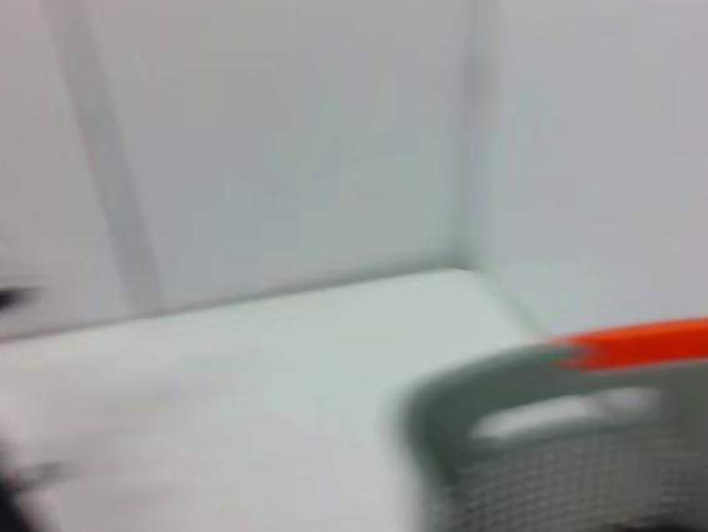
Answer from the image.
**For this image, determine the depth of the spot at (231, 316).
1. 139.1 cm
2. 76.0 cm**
2

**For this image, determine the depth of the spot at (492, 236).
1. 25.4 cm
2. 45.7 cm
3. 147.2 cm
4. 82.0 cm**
4

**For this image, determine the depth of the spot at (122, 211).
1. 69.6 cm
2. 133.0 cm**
1

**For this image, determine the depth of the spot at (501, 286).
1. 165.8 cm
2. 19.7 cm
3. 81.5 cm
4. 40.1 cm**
3

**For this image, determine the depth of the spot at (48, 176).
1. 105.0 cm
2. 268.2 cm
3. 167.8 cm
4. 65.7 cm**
4

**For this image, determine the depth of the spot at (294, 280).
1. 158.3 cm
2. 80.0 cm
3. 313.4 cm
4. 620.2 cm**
2

